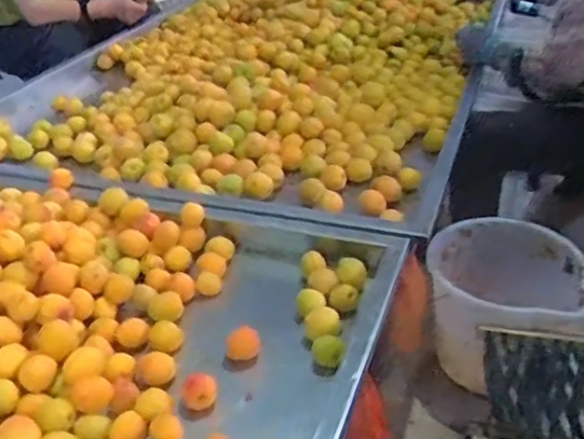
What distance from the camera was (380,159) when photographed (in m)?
1.05

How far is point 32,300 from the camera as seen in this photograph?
2.352ft

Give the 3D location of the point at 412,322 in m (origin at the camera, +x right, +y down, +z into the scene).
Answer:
(0.234, 0.199, 1.179)

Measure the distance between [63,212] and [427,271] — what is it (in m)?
0.68

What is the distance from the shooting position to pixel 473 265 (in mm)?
1141

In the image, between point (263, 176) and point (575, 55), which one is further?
point (575, 55)

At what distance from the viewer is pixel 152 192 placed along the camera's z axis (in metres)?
0.95

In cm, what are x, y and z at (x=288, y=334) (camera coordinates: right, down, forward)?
(-0.5, 15.0, 79.3)

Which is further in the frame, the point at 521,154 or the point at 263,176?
the point at 521,154

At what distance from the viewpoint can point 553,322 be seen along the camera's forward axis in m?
0.93

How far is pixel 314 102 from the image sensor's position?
1.17 metres

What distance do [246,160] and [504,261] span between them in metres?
0.51

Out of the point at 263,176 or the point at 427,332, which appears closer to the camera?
the point at 263,176

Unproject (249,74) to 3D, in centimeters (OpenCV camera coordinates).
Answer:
(-9.1, -30.9, 128.1)

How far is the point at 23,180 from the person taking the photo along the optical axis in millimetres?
1022

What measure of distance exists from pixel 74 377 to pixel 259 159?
53.1cm

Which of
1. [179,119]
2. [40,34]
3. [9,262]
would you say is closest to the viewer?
[9,262]

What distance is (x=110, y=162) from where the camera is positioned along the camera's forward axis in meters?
1.08

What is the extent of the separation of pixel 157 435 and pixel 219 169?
1.736 ft

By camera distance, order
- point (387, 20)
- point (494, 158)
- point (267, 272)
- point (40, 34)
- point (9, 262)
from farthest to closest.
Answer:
1. point (40, 34)
2. point (387, 20)
3. point (494, 158)
4. point (267, 272)
5. point (9, 262)

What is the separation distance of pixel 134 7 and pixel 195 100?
65.5 cm

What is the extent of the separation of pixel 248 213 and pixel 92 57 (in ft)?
3.15

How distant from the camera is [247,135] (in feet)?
3.59
